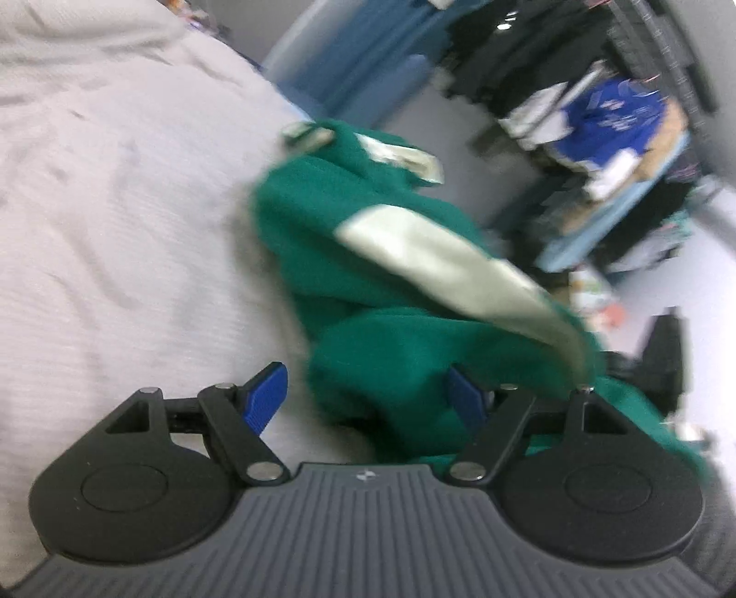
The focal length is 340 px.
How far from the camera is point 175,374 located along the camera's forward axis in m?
0.165

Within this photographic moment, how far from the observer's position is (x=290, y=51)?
4.164 ft

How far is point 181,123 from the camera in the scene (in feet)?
1.110

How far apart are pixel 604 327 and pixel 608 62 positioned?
5.746 feet

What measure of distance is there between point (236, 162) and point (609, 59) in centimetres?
235.2

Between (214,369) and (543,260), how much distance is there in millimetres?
1795

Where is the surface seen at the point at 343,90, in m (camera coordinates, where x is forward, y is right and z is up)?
(1.892, -0.147, 1.262)

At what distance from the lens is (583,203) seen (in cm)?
145.1

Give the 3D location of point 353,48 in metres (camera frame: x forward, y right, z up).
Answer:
(1.767, -0.081, 1.529)

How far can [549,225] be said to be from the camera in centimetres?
179.7

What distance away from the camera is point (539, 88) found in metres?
1.077

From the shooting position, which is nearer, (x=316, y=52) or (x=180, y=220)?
(x=180, y=220)

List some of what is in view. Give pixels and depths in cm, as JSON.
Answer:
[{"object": "light grey cover", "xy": [115, 207], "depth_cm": 19.3}, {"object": "clothes rack", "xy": [612, 106], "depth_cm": 118.2}]

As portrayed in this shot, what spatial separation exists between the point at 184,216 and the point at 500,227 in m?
2.528

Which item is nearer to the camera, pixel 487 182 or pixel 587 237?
pixel 587 237

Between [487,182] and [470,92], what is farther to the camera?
[487,182]

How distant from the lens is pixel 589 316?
69.85 inches

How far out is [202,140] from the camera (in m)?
0.347
